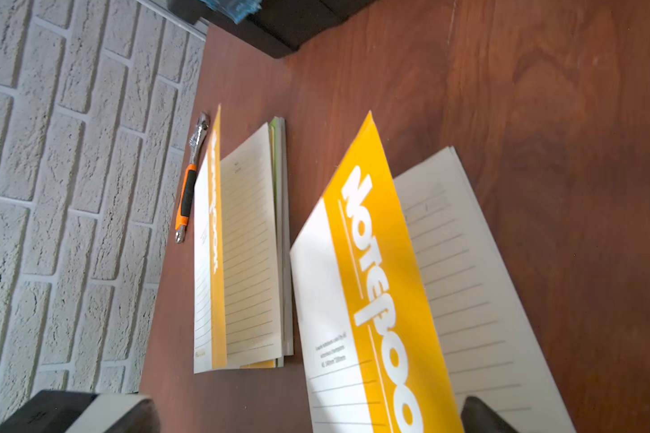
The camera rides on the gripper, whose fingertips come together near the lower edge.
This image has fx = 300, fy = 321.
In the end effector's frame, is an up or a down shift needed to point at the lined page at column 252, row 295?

down

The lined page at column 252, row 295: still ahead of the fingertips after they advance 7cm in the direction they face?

yes

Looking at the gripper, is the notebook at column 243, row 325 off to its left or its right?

left

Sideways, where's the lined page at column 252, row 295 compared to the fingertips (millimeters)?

53mm left

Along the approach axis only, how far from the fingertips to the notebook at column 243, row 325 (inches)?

5.6in

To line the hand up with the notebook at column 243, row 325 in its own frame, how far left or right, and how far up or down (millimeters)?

61mm left / 88mm down

